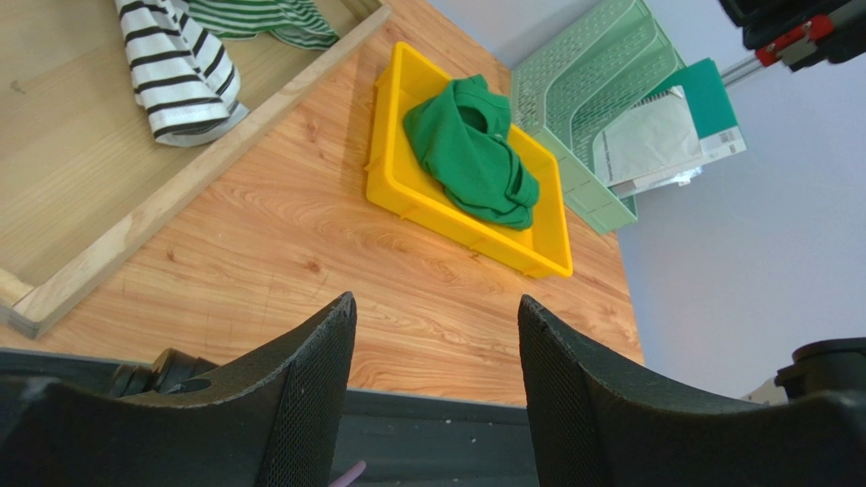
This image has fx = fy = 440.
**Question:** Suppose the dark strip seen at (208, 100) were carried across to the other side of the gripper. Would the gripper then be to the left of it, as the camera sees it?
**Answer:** Yes.

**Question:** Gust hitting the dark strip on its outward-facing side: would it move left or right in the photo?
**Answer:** Right.

